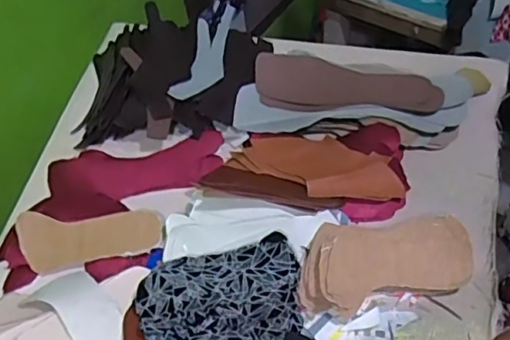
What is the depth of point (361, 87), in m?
0.760
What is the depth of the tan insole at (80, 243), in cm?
66.3
